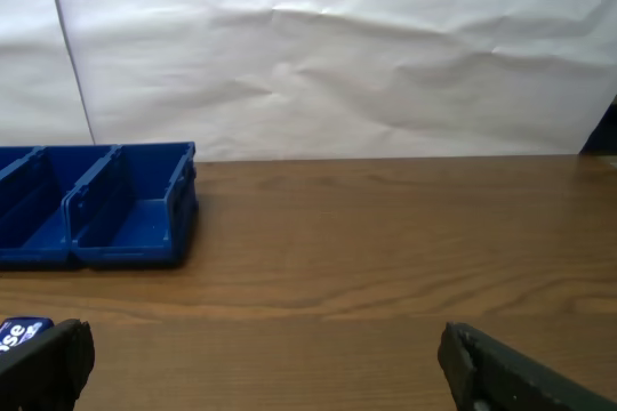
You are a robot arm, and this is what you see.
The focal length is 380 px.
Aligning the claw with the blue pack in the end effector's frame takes 191 mm left and 137 mm down.
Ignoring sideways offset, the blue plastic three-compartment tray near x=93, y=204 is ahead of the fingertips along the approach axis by 264 mm.
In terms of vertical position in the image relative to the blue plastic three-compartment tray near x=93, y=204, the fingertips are further down.
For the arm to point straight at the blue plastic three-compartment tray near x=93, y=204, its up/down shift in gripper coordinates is 105 mm down.
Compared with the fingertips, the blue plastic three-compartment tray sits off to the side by 188 mm left.
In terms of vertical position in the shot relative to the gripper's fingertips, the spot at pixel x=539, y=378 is further down.
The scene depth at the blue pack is 278 mm.
